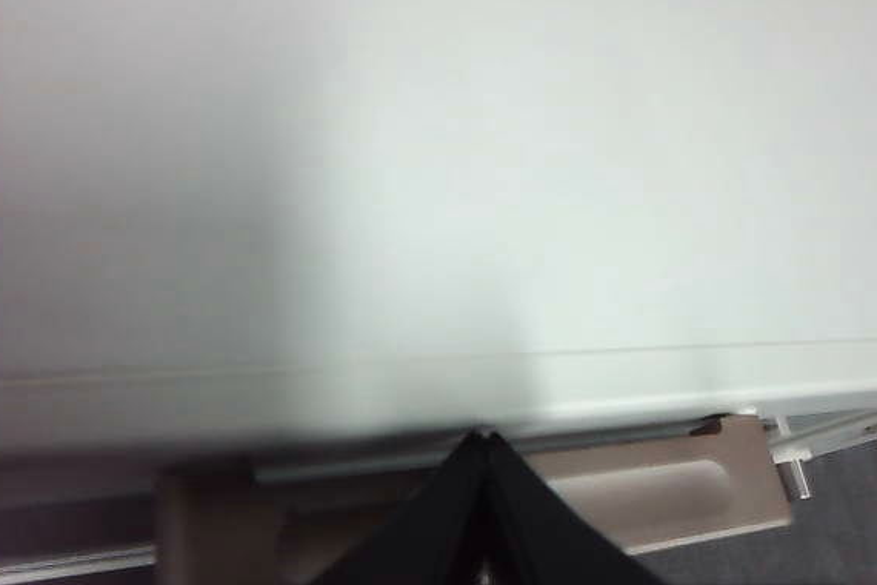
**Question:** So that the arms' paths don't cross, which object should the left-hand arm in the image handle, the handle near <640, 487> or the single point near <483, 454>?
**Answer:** the single point

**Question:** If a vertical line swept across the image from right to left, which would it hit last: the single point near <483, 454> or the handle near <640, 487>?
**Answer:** the single point

